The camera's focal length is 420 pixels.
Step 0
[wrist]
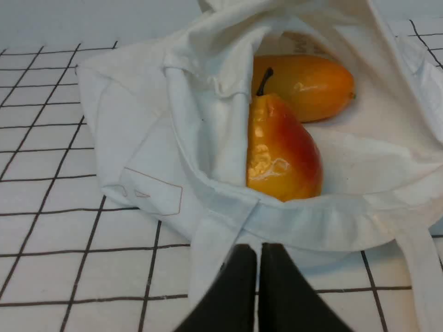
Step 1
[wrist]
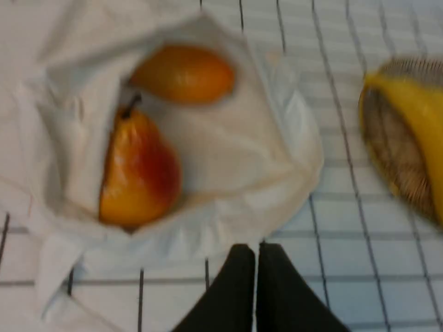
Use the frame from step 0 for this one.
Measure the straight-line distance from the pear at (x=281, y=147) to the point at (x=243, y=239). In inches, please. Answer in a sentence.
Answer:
The estimated distance from the point at (x=243, y=239) to the pear at (x=281, y=147) is 2.3 in.
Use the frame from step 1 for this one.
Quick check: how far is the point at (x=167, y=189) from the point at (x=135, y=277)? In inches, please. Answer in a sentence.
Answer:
A string stretched from the point at (x=167, y=189) to the point at (x=135, y=277) would measure 2.5 in.
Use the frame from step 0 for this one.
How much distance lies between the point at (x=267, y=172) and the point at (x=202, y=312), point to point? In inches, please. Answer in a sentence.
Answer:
As the crow flies, the point at (x=267, y=172) to the point at (x=202, y=312) is 6.3 in.
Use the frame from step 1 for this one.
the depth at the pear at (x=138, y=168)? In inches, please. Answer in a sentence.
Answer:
The camera sees the pear at (x=138, y=168) at a depth of 9.5 in.
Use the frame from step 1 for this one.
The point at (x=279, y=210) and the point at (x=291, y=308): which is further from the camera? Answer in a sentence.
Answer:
In terms of distance to the camera, between the point at (x=279, y=210) and the point at (x=291, y=308) the larger belongs to the point at (x=279, y=210).
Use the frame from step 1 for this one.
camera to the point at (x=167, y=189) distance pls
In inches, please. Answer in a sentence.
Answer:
Measured from the camera, the point at (x=167, y=189) is 10.1 in away.
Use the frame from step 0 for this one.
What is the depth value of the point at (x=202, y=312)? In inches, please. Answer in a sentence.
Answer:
The z-distance from the camera to the point at (x=202, y=312) is 3.2 in.
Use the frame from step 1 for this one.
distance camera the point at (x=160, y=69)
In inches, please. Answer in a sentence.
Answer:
Seen from the camera, the point at (x=160, y=69) lies at a depth of 12.1 in.
